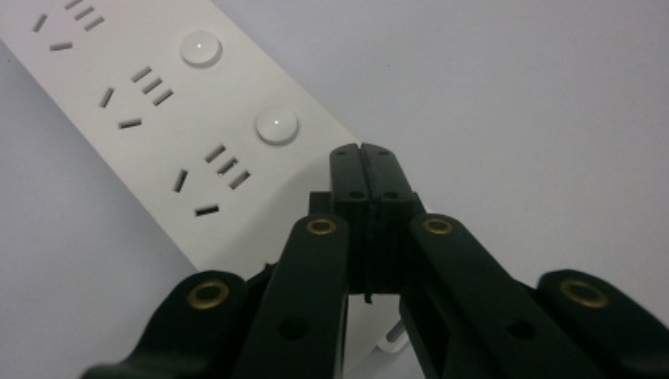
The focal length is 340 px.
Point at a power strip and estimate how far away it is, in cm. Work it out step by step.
Location: (210, 131)
Edge pixels: (108, 162), (240, 30)
Size in pixels = sqrt((240 - 108)^2 + (162 - 30)^2) = 187 px
Actual size ≈ 6.8 cm
Distance = focal length * actual size / size in pixels = 340 * 6.8 / 187 = 12.4 cm
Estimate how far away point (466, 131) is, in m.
0.158
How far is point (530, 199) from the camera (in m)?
0.151
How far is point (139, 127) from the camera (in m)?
0.118
